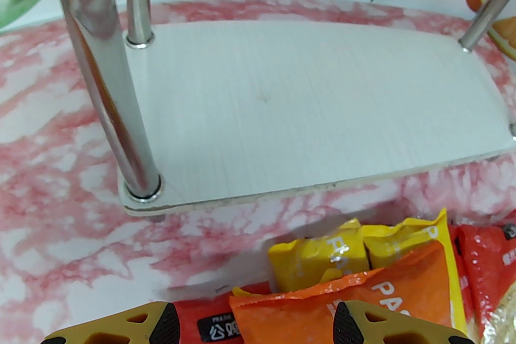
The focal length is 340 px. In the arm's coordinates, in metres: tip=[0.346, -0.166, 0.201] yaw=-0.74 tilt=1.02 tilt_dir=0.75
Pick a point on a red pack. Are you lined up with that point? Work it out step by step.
Red pack: at (209, 343)
Where the gripper would land if lowered vertically: (210, 322)
Error right in the picture: about -0.001 m
Error up in the picture: about -0.017 m
Picture right, in the arm's axes = (cos(yaw), sin(yaw)) = (cos(-0.74), sin(-0.74)) = (0.738, -0.674)
Picture up, in the arm's axes = (-sin(yaw), cos(yaw)) = (0.674, 0.738)
Move = error right * picture right + error up * picture up = -0.001 * (0.738, -0.674) + (-0.017) * (0.674, 0.738) = (-0.012, -0.012) m
Target = tip + move = (0.346, -0.166) + (-0.012, -0.012) = (0.334, -0.178) m
Length of the move = sqrt((-0.012)^2 + (-0.012)^2) = 0.017 m
Lined up (within 0.02 m)? 0.017 < 0.02, so yes
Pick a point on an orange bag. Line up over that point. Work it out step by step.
Orange bag: at (294, 343)
Where the gripper would land if lowered vertically: (210, 322)
Error right in the picture: about 0.051 m
Error up in the picture: about -0.016 m
Picture right, in the arm's axes = (cos(yaw), sin(yaw)) = (cos(-0.74), sin(-0.74)) = (0.738, -0.674)
Picture up, in the arm's axes = (-sin(yaw), cos(yaw)) = (0.674, 0.738)
Move = error right * picture right + error up * picture up = 0.051 * (0.738, -0.674) + (-0.016) * (0.674, 0.738) = (0.027, -0.046) m
Target = tip + move = (0.346, -0.166) + (0.027, -0.046) = (0.373, -0.212) m
Length of the move = sqrt(0.027^2 + (-0.046)^2) = 0.053 m
Lined up to begin with (within 0.02 m)? 0.053 >= 0.02, so no
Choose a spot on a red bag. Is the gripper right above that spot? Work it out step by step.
Red bag: at (498, 263)
Where the gripper would land if lowered vertically: (210, 322)
Error right in the picture: about 0.293 m
Error up in the picture: about 0.024 m
Picture right, in the arm's axes = (cos(yaw), sin(yaw)) = (cos(-0.74), sin(-0.74)) = (0.738, -0.674)
Picture up, in the arm's axes = (-sin(yaw), cos(yaw)) = (0.674, 0.738)
Move = error right * picture right + error up * picture up = 0.293 * (0.738, -0.674) + 0.024 * (0.674, 0.738) = (0.232, -0.180) m
Target = tip + move = (0.346, -0.166) + (0.232, -0.180) = (0.578, -0.346) m
Length of the move = sqrt(0.232^2 + (-0.180)^2) = 0.294 m
Lined up (within 0.02 m)? 0.294 >= 0.02, so no
